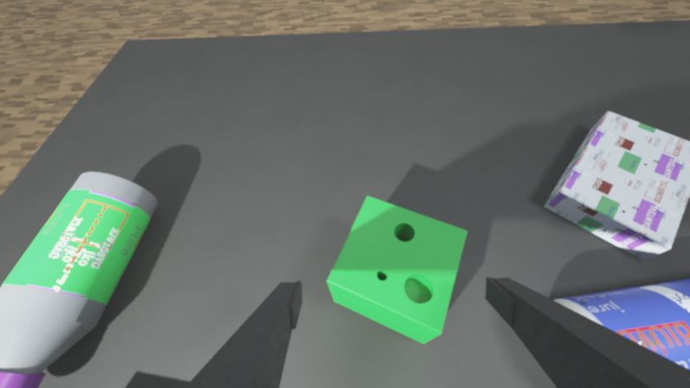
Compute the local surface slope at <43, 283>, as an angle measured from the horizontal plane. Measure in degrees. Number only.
27
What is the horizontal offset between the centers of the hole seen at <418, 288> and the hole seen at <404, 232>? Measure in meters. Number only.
0.03
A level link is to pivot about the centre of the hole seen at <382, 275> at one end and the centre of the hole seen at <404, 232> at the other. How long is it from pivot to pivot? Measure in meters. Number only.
0.03
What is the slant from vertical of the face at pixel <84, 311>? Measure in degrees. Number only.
6
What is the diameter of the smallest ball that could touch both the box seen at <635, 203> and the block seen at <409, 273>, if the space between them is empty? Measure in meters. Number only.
0.09
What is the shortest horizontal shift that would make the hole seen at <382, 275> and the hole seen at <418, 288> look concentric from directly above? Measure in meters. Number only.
0.02
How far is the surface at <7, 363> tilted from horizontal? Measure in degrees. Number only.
40
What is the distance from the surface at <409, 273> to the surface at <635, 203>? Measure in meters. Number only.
0.18
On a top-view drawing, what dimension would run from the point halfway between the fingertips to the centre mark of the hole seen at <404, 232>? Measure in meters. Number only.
0.04
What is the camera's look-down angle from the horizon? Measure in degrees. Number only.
58
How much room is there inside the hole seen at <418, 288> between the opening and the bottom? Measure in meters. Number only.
0.01
